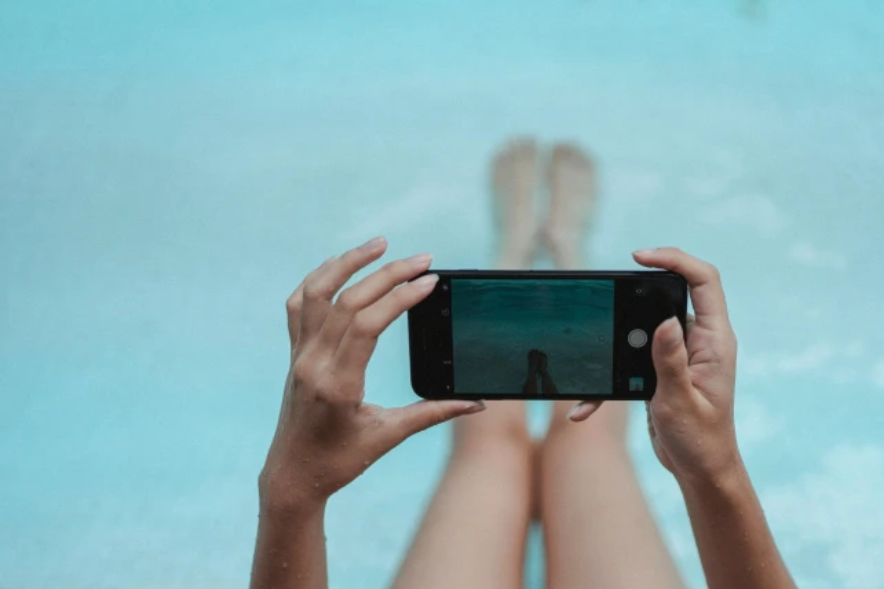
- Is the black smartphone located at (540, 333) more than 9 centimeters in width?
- No.
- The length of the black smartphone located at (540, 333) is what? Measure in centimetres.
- I make the black smartphone located at (540, 333) about 14.3 centimeters.
